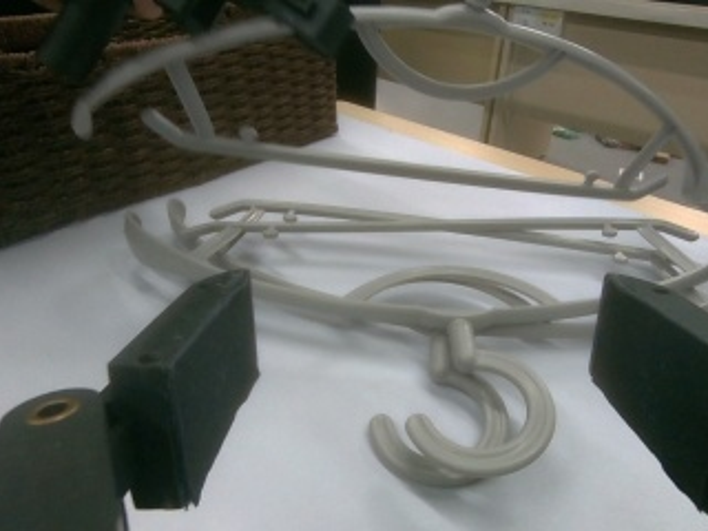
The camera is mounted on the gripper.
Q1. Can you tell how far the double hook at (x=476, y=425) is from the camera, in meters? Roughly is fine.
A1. Maybe 0.23m.

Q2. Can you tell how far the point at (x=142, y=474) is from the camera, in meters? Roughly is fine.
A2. Maybe 0.07m.

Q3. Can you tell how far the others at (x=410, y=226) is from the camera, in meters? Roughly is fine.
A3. Maybe 0.35m.

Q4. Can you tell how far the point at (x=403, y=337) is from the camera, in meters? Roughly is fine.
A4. Maybe 0.28m.

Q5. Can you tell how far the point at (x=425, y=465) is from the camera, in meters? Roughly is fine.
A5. Maybe 0.21m.

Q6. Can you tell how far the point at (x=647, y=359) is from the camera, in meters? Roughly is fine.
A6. Maybe 0.08m.

